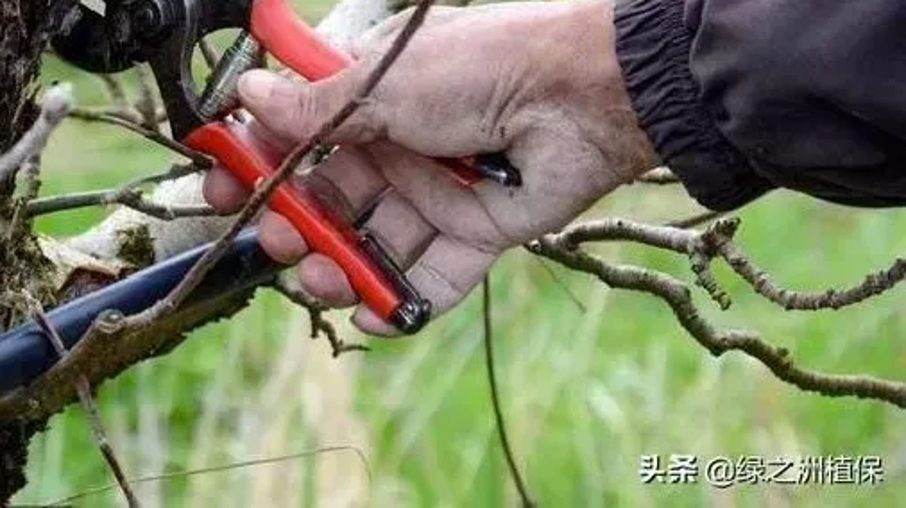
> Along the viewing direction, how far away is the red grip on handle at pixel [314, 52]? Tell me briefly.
About 114.1 cm.
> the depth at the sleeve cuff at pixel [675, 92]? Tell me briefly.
About 109.3 cm from the camera.
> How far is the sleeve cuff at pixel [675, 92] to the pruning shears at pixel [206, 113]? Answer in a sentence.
I'd say 20.6 cm.
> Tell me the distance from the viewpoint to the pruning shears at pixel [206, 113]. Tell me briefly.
Somewhere near 114.7 cm.
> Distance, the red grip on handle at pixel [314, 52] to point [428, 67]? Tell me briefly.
Best guess: 5.2 cm.
